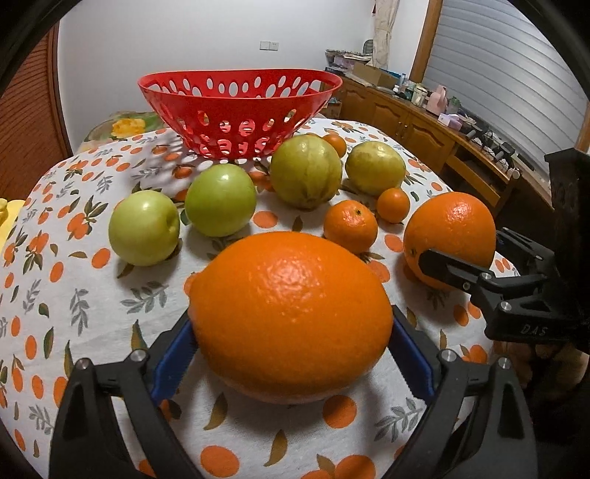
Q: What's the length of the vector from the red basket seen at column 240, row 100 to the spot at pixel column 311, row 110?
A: 8.1 cm
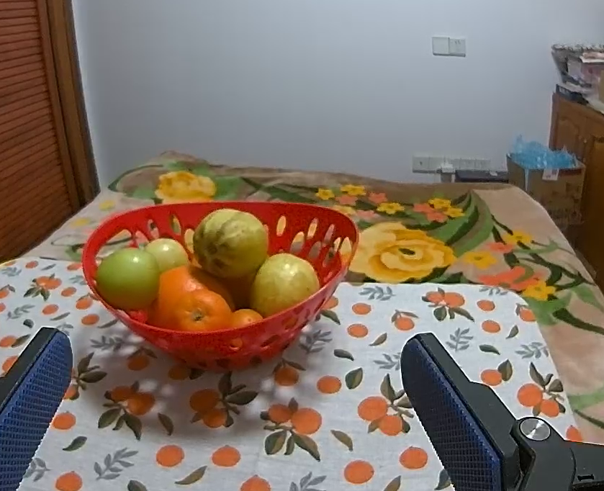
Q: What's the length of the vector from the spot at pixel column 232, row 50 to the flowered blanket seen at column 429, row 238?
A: 147.5 cm
